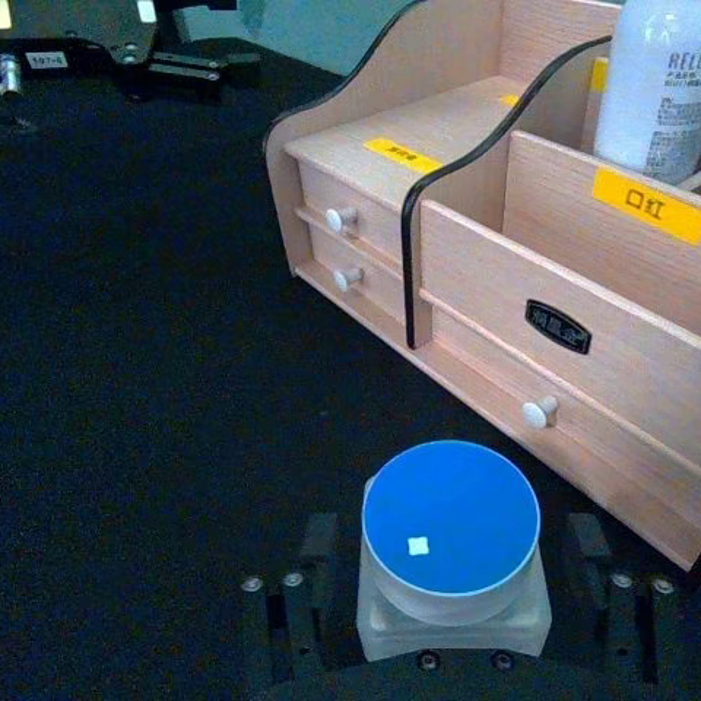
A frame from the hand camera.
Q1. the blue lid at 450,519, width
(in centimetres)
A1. 5.3 cm

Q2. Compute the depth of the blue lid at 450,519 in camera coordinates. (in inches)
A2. 6.8 in

